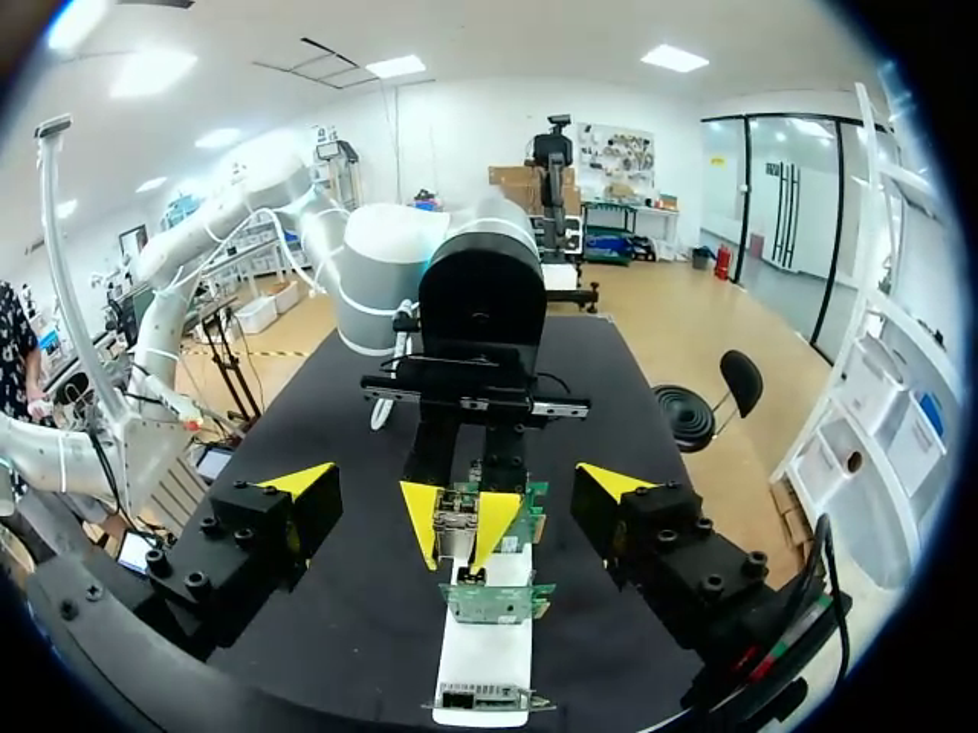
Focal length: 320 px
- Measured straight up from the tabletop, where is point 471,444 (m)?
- 0.000 meters
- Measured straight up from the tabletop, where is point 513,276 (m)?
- 0.280 meters
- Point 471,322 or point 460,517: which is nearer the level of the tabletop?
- point 460,517
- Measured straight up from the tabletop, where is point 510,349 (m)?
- 0.233 meters
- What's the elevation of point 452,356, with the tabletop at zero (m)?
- 0.228 meters
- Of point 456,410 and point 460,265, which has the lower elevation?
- point 456,410
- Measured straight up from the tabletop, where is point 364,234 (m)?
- 0.284 meters
